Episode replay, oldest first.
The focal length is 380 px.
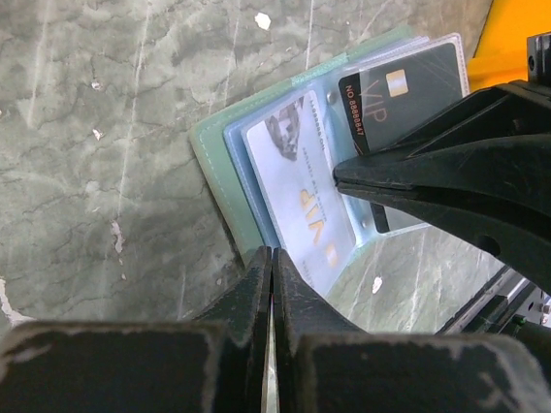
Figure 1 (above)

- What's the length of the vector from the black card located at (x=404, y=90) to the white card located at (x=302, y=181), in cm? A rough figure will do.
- about 7 cm
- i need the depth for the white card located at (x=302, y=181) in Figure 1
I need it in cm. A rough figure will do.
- about 17 cm
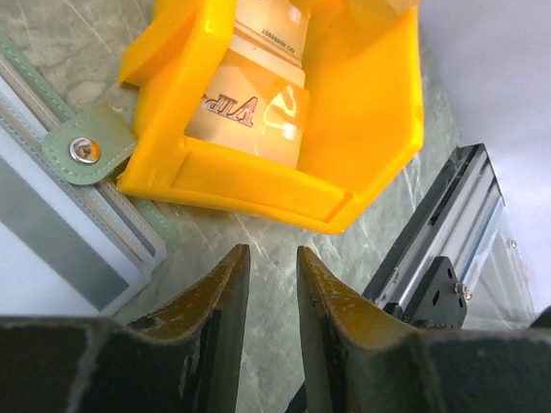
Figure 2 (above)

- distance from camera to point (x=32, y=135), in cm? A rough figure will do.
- about 12 cm
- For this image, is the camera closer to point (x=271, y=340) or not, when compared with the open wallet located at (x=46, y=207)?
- no
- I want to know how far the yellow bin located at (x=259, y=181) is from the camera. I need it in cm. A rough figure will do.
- about 16 cm
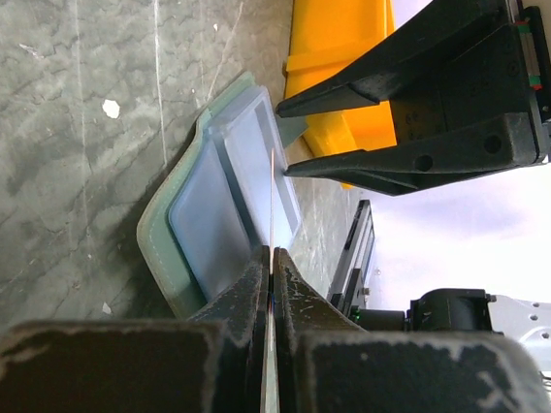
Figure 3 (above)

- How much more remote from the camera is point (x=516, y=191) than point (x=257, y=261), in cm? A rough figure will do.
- about 46 cm
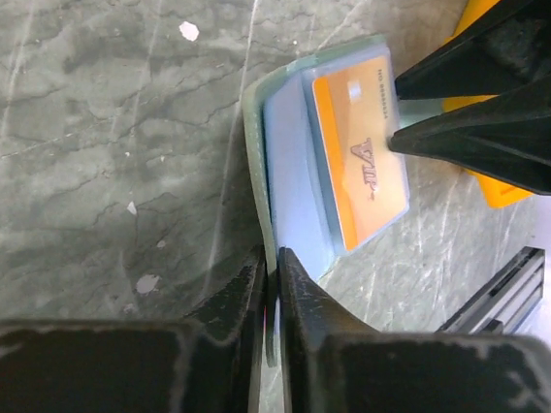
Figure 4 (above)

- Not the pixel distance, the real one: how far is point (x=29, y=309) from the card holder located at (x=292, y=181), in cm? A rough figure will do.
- about 10 cm
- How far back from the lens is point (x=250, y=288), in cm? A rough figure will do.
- about 11 cm
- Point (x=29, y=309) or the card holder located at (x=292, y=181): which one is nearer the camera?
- point (x=29, y=309)
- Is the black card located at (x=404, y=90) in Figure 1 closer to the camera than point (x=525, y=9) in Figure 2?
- yes
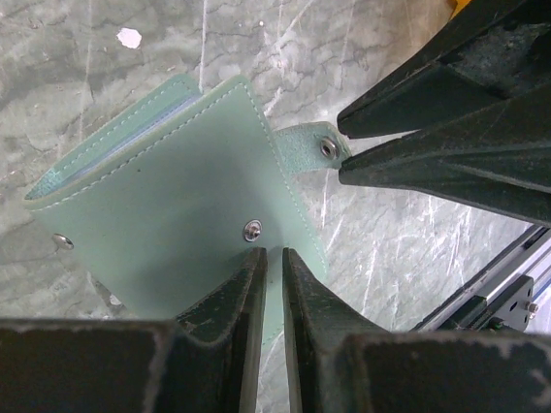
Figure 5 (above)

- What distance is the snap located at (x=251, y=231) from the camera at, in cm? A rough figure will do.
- about 15 cm
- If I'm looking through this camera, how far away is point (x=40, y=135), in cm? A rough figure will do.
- about 12 cm
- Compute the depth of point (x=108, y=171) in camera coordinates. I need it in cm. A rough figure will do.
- about 11 cm
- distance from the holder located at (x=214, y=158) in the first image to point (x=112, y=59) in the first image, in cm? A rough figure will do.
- about 5 cm
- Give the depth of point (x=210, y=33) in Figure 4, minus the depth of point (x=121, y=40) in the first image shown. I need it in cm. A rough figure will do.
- 2 cm
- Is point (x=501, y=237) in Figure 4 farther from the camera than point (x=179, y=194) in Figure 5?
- yes
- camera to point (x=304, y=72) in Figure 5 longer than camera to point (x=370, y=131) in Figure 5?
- yes
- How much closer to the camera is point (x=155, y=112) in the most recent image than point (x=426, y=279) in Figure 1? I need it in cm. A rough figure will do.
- 14 cm
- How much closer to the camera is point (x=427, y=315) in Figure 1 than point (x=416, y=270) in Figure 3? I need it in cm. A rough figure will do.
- 43 cm
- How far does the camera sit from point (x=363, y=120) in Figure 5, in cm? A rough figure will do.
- about 15 cm
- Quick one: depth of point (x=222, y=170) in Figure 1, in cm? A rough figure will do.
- about 15 cm
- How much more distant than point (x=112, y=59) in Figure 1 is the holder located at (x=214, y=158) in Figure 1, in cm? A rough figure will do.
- about 2 cm
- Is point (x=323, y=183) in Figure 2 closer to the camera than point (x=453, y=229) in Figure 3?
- yes
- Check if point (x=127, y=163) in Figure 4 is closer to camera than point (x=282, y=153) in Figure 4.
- yes
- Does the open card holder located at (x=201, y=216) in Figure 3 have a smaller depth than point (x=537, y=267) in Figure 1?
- no
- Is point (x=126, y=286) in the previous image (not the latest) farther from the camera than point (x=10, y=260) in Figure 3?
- yes
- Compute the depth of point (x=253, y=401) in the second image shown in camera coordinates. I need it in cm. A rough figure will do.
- about 20 cm
